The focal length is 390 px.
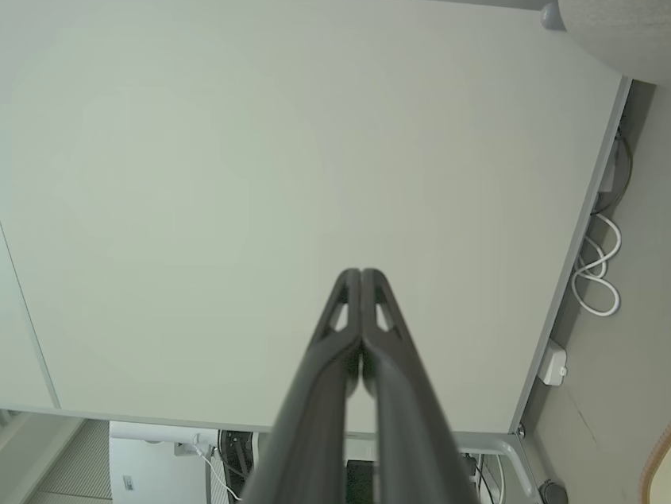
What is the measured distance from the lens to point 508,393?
0.916 meters

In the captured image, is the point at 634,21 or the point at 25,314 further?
the point at 25,314

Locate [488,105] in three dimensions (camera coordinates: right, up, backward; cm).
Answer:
(26.3, 25.3, -65.2)

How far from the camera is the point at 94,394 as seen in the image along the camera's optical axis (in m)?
0.993

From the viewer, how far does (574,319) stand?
0.838 m

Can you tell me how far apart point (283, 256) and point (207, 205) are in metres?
0.174

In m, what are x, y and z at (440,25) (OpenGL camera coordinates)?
(0.167, 0.362, -0.609)

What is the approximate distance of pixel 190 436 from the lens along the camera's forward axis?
1049mm

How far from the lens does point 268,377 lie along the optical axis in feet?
3.067

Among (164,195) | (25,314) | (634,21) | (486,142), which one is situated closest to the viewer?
(634,21)

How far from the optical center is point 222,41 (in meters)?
0.643

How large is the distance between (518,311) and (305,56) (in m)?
0.659

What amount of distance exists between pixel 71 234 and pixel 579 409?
3.692 ft

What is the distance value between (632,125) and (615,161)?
0.072m

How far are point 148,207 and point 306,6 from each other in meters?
0.463

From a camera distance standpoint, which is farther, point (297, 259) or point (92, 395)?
point (92, 395)

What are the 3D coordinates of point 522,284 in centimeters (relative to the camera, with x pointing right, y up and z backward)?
(39.5, -7.0, -79.0)

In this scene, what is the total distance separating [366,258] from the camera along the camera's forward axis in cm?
77.7

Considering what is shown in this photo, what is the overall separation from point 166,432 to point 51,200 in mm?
651

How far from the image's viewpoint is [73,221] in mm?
795

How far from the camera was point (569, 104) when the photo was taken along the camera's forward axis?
25.21 inches

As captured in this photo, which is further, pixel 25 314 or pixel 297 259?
pixel 25 314

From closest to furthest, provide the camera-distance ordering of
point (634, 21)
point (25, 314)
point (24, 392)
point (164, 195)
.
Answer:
1. point (634, 21)
2. point (164, 195)
3. point (25, 314)
4. point (24, 392)
